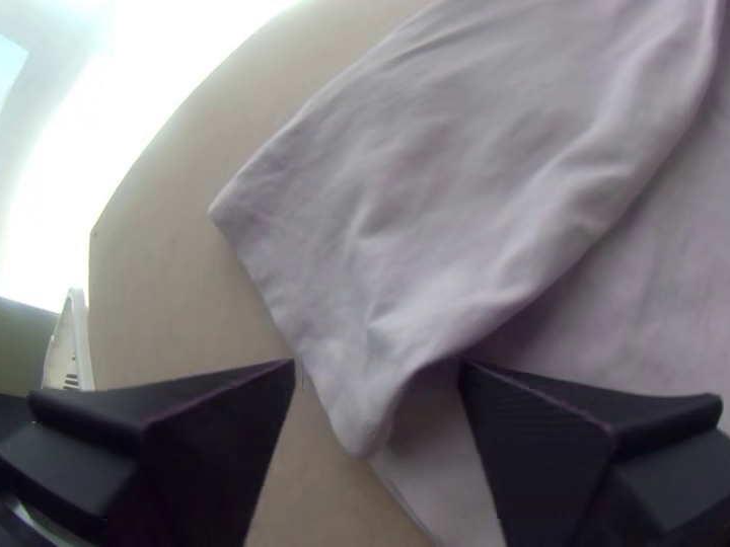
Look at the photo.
Question: I need to know: is the point at (512, 209) over 10 centimetres from the camera?
Answer: yes

Question: How much extra distance from the camera does the point at (212, 76) have compared with the point at (327, 473) in cm? Tell me briefly.
Answer: It's 16.8 centimetres farther away.

Question: distance from camera to the point at (546, 51) in cm? Tell me briefly.
Answer: Looks like 14.5 centimetres.

Question: what depth is the point at (599, 121) at
Report lengths in cm. Tell me briefly.
Answer: It's 12.1 centimetres away.

